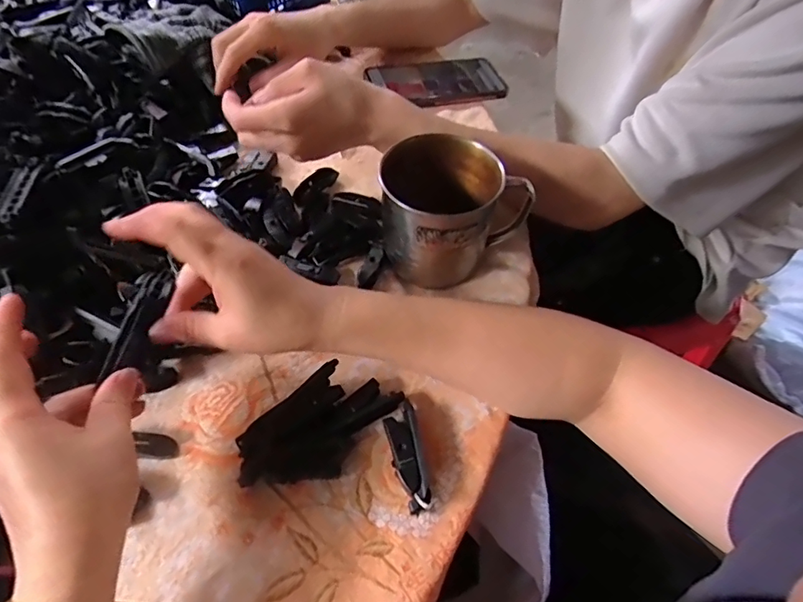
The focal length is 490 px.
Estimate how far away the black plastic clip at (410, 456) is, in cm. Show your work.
Edges: (402, 400), (427, 509)
True size ≈ 7.5 cm
Size in pixels = sqrt((427 - 402)^2 + (509 - 400)^2) = 112 px
Distance from the camera = focal length * true size / size in pixels = 490 * 7.5 / 112 = 32.8 cm
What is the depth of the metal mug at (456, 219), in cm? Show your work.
Edges: (382, 199), (535, 199)
True size ≈ 12.7 cm
Size in pixels = 535 - 382 = 153 px
Distance from the camera = focal length * true size / size in pixels = 490 * 12.7 / 153 = 40.7 cm
